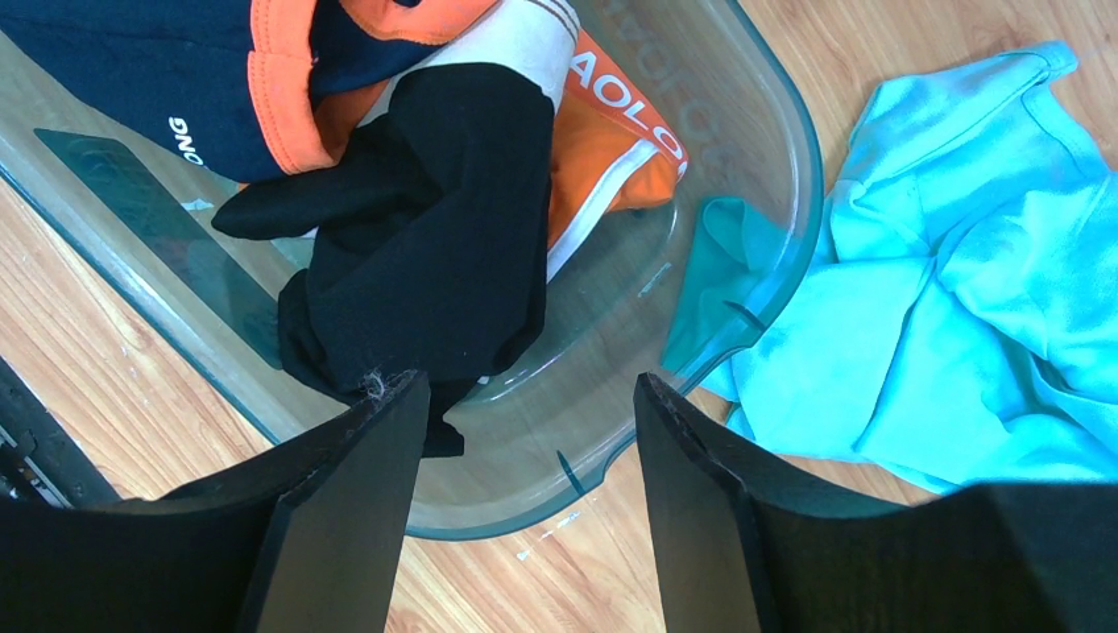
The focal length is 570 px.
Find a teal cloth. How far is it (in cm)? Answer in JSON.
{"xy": [930, 368], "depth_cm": 30.0}
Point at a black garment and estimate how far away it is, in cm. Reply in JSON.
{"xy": [417, 293], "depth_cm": 20.2}
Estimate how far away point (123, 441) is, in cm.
28.6
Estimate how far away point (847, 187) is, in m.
0.287
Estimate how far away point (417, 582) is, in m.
0.311
